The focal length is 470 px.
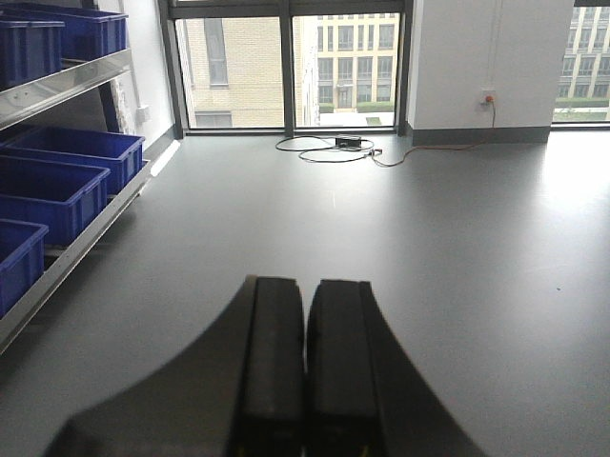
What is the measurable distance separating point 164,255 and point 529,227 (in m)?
1.554

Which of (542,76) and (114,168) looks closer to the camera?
(114,168)

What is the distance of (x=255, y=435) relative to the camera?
81 mm

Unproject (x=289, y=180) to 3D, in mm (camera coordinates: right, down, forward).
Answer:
(-33, -151, 2642)

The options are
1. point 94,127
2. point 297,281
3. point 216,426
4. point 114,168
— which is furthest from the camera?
point 94,127

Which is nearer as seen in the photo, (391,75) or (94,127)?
(94,127)

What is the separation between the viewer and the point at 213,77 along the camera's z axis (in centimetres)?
339.4

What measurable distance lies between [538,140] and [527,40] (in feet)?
2.099

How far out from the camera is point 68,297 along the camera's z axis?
1.666m

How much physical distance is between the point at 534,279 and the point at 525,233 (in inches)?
14.26

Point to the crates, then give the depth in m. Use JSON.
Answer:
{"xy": [57, 190], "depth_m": 1.810}

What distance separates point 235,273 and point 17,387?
0.762m

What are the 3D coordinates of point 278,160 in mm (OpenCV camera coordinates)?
(-103, -295, 2959)

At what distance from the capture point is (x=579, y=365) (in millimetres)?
1311

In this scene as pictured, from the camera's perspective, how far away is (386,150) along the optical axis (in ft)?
10.037

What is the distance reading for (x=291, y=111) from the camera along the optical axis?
11.027ft

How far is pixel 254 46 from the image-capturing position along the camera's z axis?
129.63 inches

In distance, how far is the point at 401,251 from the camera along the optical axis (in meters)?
1.893
